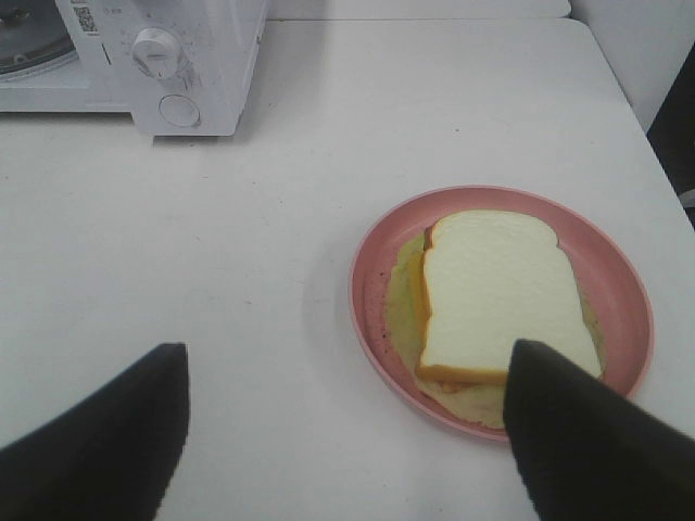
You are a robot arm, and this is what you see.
From the wrist camera view, how far is the round pink plate @ (619,282) from the fingertips? Answer: about 13.8 in
Measure how far the sandwich @ (494,299) is from the gripper's fingertips. Answer: about 10.0 in
